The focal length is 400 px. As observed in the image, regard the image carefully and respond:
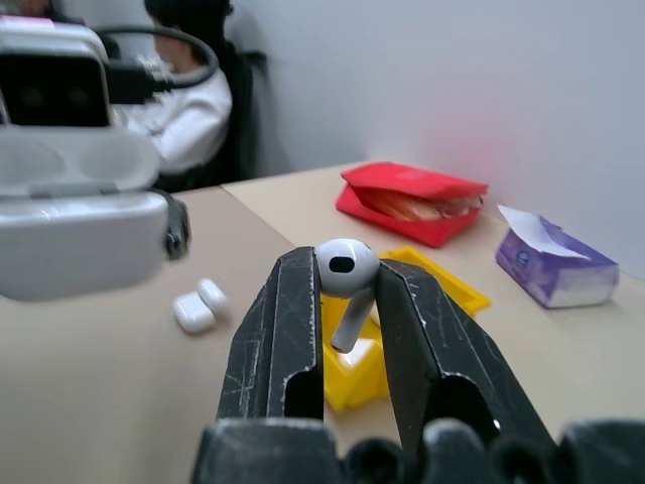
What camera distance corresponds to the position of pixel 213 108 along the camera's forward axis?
1.065m

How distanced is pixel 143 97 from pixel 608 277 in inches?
23.16

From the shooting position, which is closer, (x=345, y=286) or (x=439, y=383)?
(x=439, y=383)

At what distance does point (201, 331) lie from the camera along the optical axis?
0.431m

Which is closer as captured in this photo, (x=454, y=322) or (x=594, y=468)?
(x=594, y=468)

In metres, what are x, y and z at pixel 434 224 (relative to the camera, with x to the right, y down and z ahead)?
(0.191, -0.025, 0.649)

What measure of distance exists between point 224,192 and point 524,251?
0.531 meters

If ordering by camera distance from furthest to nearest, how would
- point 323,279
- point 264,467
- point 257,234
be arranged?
point 257,234 > point 323,279 > point 264,467

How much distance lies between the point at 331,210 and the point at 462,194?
0.229 meters

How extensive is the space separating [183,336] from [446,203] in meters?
0.463

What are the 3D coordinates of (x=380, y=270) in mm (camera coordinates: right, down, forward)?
(15, 7, 96)

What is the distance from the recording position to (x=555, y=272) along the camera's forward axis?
1.664 feet

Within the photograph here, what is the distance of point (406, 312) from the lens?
72 millimetres

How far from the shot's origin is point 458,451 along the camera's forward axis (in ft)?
0.162

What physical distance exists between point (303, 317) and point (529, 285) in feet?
1.848

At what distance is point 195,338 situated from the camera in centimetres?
42.2

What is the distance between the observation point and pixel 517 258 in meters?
0.574

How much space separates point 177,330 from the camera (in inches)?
16.88

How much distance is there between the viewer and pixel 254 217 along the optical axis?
69.1cm

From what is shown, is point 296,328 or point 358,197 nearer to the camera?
point 296,328

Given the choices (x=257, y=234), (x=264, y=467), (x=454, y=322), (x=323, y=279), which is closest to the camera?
(x=264, y=467)

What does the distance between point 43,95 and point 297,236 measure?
480mm

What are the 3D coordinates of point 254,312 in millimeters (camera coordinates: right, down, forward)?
(-11, 13, 70)
